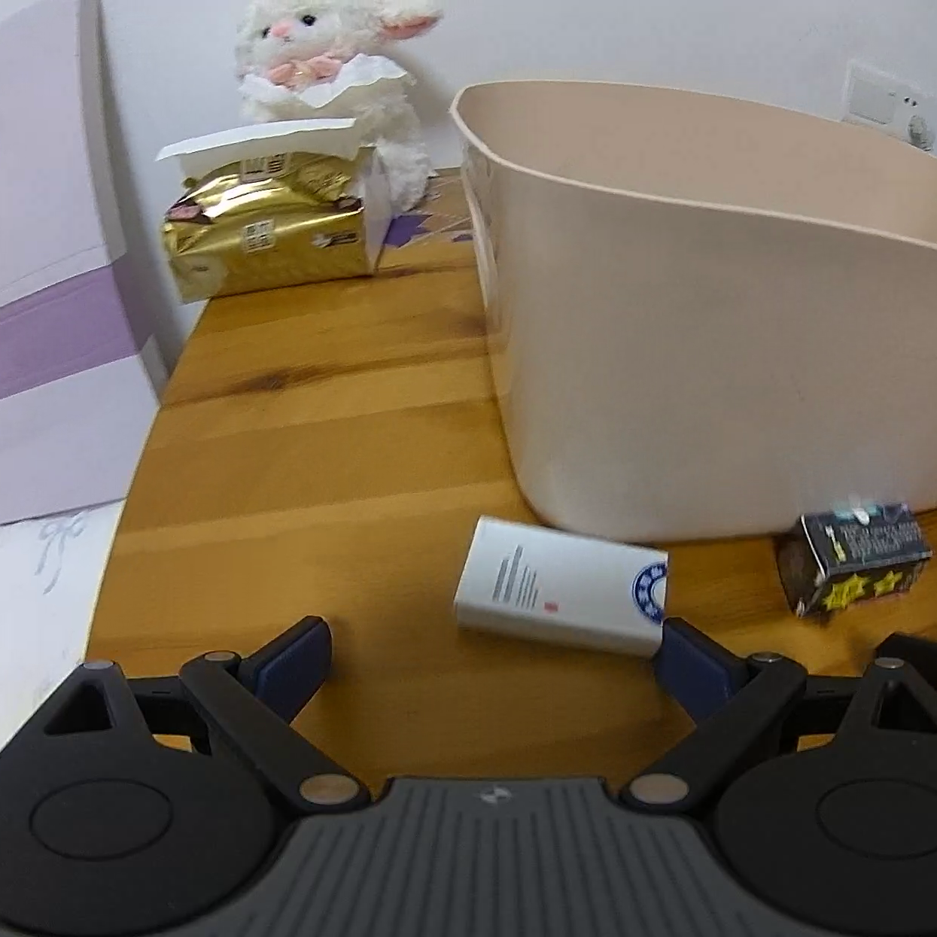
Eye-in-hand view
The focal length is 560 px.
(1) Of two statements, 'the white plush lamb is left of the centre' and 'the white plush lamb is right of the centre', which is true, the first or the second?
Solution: the first
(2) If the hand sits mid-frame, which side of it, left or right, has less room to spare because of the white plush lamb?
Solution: left
